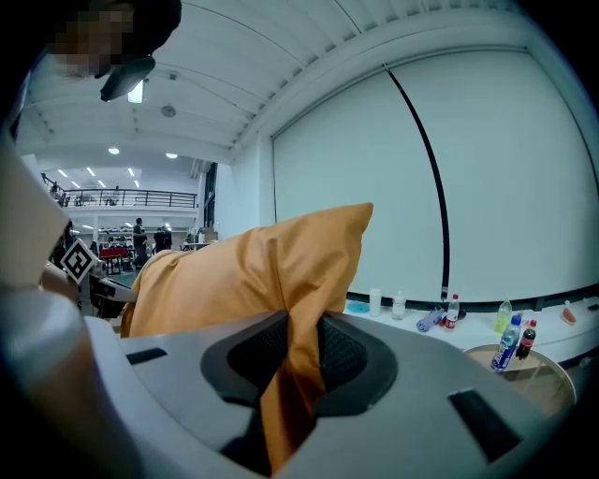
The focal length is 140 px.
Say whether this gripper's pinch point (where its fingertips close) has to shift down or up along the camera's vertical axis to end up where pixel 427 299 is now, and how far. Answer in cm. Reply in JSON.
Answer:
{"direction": "down", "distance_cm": 35.6}

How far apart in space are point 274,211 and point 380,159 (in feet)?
4.603

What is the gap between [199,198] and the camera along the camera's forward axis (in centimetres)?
535.7

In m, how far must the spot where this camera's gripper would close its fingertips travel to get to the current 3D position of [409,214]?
1.068

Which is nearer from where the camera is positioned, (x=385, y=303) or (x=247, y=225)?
(x=385, y=303)

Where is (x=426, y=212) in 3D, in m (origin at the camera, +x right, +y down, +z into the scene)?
(0.830, -0.184, 0.746)

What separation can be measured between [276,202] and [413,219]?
1.574 meters

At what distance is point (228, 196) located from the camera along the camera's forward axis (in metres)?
2.594

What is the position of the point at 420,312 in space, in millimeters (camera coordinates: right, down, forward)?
(865, 518, 773)

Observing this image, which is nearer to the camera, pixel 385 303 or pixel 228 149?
pixel 385 303

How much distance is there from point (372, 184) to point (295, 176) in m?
0.933

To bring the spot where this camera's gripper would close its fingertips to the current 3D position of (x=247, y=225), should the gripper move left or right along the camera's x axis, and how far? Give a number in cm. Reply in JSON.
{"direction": "left", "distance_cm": 77.6}

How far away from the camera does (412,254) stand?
82.3cm

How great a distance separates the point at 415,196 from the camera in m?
0.789

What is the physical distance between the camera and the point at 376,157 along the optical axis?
3.109 ft

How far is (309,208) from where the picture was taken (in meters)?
1.466

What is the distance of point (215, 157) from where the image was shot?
232.3cm

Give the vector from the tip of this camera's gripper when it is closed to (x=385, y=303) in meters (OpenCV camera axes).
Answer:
(0.699, 0.468, 0.901)

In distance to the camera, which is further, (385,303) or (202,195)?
(202,195)

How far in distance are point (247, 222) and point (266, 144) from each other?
1.208m

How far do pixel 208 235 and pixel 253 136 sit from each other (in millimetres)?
1985

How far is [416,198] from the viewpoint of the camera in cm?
78.2

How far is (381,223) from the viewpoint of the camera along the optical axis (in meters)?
0.971

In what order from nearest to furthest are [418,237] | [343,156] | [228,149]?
[418,237], [343,156], [228,149]

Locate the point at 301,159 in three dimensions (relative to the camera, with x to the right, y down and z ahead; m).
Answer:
(0.008, -0.944, 1.508)

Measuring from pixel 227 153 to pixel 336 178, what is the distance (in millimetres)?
2516

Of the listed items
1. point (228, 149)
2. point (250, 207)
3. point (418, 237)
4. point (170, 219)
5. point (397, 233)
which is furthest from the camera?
point (170, 219)
